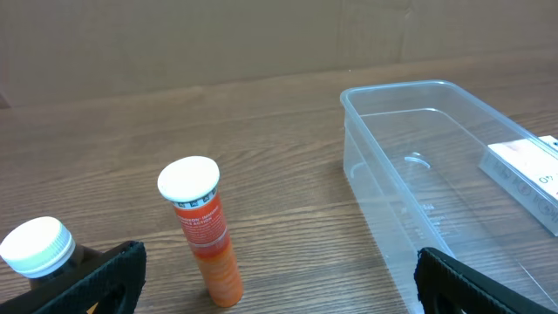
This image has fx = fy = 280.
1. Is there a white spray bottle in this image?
No
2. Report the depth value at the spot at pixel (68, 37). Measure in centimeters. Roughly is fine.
~49 cm
